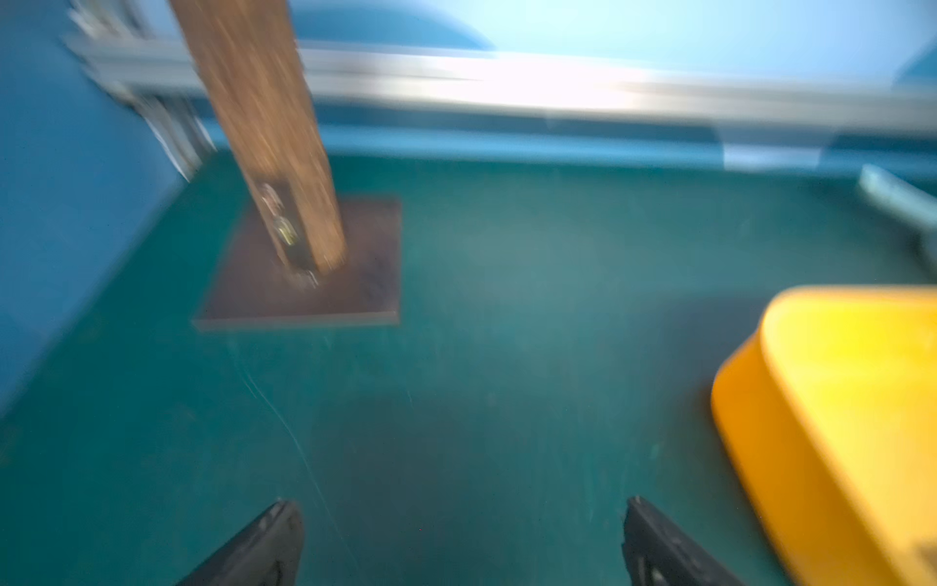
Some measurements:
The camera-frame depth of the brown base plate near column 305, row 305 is 9.2 inches.
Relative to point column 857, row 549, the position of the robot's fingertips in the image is higher.
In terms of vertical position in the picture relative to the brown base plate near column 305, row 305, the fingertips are further down.
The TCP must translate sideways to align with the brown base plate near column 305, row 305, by 4.4 inches to the left.
